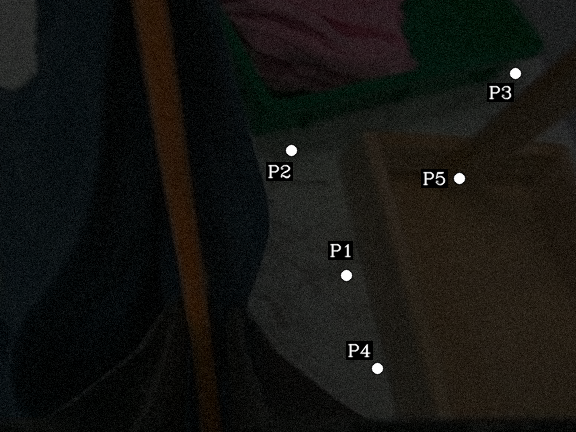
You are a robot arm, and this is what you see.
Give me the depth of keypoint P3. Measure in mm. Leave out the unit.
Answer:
750
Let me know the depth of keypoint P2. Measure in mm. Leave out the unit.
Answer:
570
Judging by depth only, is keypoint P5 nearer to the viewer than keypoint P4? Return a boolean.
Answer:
false
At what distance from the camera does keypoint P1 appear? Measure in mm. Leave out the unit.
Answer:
528
